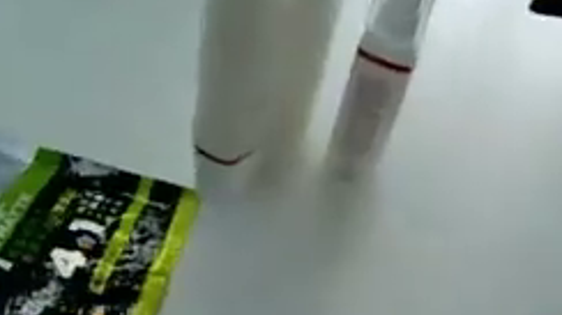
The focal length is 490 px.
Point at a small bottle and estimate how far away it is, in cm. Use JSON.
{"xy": [401, 10], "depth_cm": 20.9}
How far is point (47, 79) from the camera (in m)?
0.29
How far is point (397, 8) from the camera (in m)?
0.21
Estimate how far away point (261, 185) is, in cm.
26.3
